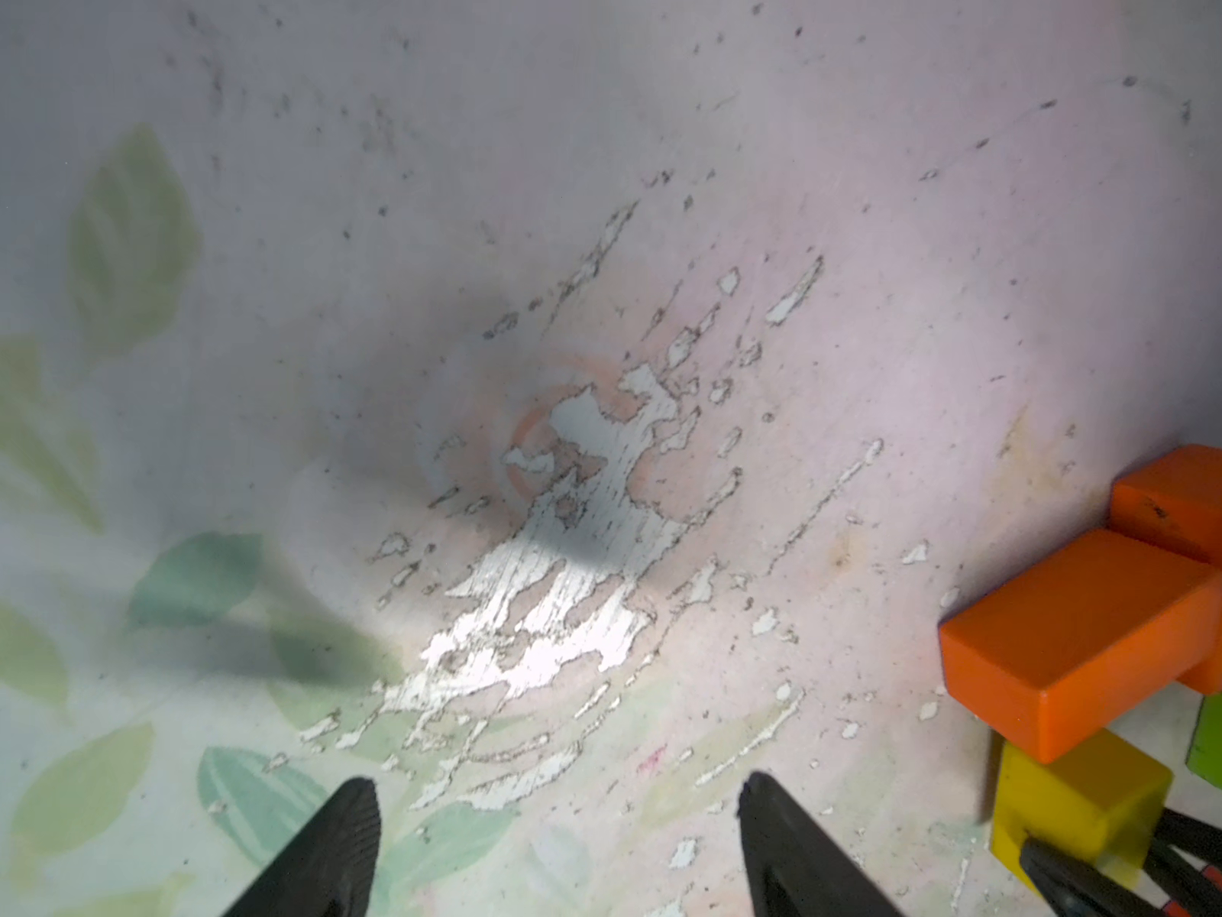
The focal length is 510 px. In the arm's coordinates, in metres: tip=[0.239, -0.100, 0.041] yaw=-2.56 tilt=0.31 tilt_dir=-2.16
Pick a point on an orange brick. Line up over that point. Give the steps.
Orange brick: pixel (1100, 625)
Going straight down, the gripper lands at: (528, 667)
Offset right in the image ≈ 0.147 m
Offset up in the image ≈ -0.001 m
Image right, in the arm's axes = (cos(yaw), sin(yaw)) = (cos(-2.56), sin(-2.56)) = (-0.836, -0.549)
Image up, in the arm's axes = (-sin(yaw), cos(yaw)) = (0.549, -0.836)
Move = offset right × image right + offset up × image up = 0.147 × (-0.836, -0.549) + (-0.001) × (0.549, -0.836) = (-0.123, -0.080) m
Target = tip + move = (0.239, -0.100) + (-0.123, -0.080) = (0.116, -0.180) m
Length of the move = √((-0.123)² + (-0.080)²) = 0.147 m
Already lined up (within 0.02 m)? 0.147 ≥ 0.02, so no
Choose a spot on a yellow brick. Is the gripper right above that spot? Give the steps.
Yellow brick: pixel (1084, 804)
Going straight down, the gripper lands at: (528, 667)
Offset right in the image ≈ 0.159 m
Offset up in the image ≈ -0.057 m
Image right, in the arm's axes = (cos(yaw), sin(yaw)) = (cos(-2.56), sin(-2.56)) = (-0.836, -0.549)
Image up, in the arm's axes = (-sin(yaw), cos(yaw)) = (0.549, -0.836)
Move = offset right × image right + offset up × image up = 0.159 × (-0.836, -0.549) + (-0.057) × (0.549, -0.836) = (-0.164, -0.040) m
Target = tip + move = (0.239, -0.100) + (-0.164, -0.040) = (0.075, -0.140) m
Length of the move = √((-0.164)² + (-0.040)²) = 0.169 m
Lined up (within 0.02 m)? 0.169 ≥ 0.02, so no
